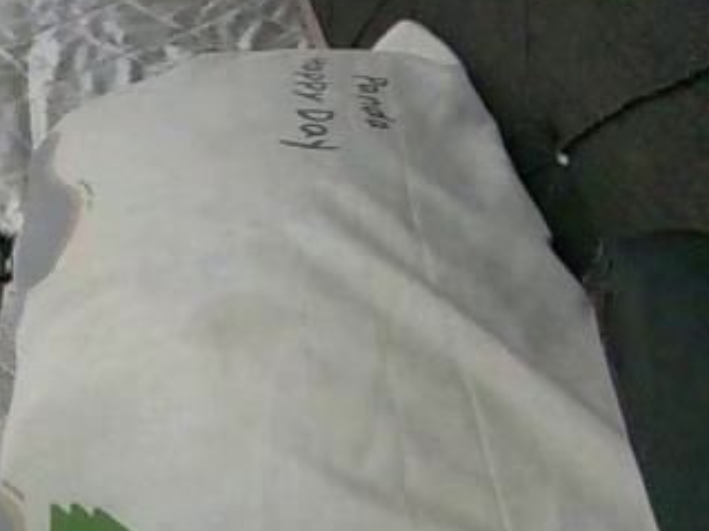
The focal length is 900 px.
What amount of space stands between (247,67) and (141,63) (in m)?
0.323

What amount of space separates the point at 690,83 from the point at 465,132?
17.9 cm

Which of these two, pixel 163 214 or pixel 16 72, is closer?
pixel 163 214

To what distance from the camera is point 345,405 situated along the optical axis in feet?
1.265

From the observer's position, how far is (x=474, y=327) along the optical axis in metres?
0.420

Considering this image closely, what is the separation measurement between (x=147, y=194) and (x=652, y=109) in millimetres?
264

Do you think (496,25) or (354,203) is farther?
(496,25)

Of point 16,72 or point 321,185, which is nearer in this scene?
point 321,185

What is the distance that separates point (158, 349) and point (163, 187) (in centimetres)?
12.2

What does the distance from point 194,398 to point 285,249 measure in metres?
0.095

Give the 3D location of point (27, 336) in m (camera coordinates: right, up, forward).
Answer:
(-0.173, -0.039, 0.472)

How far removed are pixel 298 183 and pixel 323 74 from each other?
15.8 centimetres

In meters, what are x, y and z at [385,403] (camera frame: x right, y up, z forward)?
(0.012, -0.057, 0.388)

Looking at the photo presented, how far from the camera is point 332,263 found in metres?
0.446

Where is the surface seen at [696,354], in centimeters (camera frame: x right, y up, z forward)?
(3.1, -0.8, 8.9)

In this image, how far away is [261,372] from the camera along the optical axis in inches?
15.68

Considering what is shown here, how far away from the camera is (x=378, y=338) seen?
0.413 metres

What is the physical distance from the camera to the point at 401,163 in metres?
0.531

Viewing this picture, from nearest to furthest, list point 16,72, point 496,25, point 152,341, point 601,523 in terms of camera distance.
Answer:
point 601,523 → point 152,341 → point 496,25 → point 16,72

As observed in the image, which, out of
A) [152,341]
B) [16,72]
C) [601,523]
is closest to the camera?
[601,523]

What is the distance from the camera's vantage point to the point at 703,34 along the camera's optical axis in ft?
1.400

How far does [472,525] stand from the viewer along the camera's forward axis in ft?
1.148

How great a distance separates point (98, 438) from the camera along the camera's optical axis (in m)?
0.395
